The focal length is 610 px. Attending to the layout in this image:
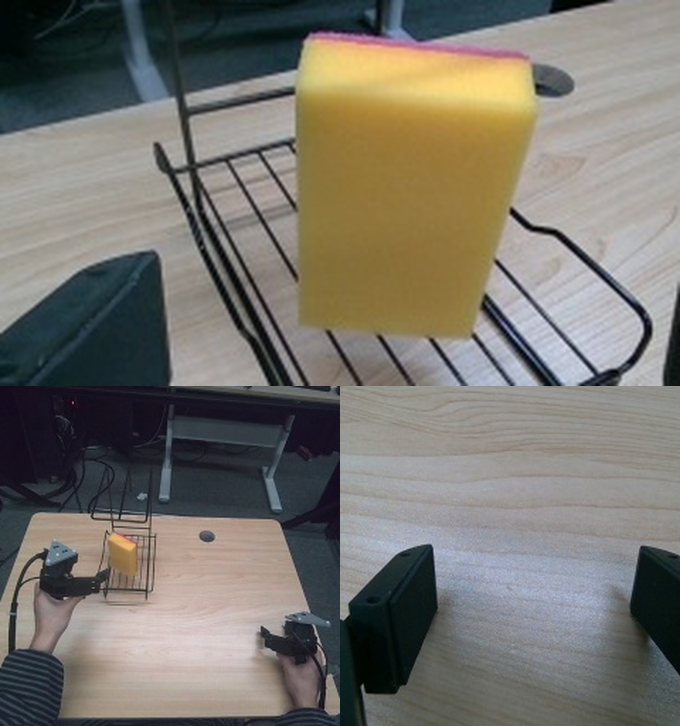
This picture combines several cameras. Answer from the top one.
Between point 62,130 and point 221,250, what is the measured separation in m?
0.153

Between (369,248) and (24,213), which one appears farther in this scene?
(24,213)

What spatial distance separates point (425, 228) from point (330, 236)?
3.2 cm

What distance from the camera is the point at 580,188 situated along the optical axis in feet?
1.209

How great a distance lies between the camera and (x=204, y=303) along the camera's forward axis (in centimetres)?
29.0

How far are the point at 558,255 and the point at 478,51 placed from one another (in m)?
0.178

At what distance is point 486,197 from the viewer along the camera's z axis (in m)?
0.188

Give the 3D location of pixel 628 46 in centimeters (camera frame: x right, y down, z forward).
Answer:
(24.4, -12.3, 51.5)

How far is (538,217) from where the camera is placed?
1.141 feet

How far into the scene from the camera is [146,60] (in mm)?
1634

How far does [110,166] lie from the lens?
36.4cm

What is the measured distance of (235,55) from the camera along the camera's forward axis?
5.763ft

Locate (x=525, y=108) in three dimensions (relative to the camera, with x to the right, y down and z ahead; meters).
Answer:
(0.052, -0.024, 0.171)

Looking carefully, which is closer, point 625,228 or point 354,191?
point 354,191

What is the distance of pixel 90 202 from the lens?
0.340 meters

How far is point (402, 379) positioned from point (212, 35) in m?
1.713

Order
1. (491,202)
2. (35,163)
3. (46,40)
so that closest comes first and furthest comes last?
1. (491,202)
2. (35,163)
3. (46,40)

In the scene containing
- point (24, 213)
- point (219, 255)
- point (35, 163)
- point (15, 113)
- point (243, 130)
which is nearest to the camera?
point (219, 255)

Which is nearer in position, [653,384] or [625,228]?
[653,384]

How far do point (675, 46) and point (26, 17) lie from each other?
1.369m

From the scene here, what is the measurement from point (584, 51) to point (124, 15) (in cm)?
132.0

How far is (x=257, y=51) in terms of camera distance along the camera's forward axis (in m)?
1.783

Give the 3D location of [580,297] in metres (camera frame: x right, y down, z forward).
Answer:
(0.124, 0.054, 0.304)
